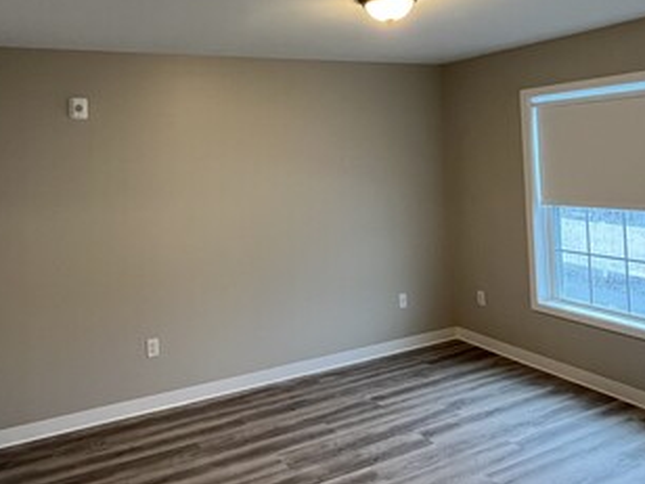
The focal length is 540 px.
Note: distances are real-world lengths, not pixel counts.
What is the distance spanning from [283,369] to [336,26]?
102 inches

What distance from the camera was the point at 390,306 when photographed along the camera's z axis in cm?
482

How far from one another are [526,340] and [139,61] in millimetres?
3595

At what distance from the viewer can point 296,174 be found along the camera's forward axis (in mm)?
4204

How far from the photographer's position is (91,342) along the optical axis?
11.5ft

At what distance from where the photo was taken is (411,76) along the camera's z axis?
4.67 metres

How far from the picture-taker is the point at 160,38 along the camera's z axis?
3.06m

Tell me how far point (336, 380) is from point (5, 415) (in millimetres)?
2250

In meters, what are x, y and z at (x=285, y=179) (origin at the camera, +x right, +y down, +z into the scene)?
(-0.31, -0.52, 4.15)

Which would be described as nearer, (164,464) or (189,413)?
(164,464)

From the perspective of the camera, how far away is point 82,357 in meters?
3.50

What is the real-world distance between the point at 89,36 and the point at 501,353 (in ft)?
13.0

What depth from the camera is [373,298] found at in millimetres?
4725

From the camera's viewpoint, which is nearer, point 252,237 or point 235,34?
point 235,34

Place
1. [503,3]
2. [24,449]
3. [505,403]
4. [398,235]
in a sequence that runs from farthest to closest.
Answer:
[398,235], [505,403], [24,449], [503,3]

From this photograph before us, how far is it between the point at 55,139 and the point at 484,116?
3313 millimetres

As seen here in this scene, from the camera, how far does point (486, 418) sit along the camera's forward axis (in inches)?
148

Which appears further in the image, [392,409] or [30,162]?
[392,409]

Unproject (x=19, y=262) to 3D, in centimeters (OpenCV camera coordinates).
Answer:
(-189, 12, 322)

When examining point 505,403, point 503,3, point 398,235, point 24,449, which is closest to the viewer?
point 503,3

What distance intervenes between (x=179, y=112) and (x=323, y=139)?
1.21 m

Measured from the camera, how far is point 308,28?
10.0 ft

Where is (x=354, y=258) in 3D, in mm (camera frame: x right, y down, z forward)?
(226, 91, 4592)
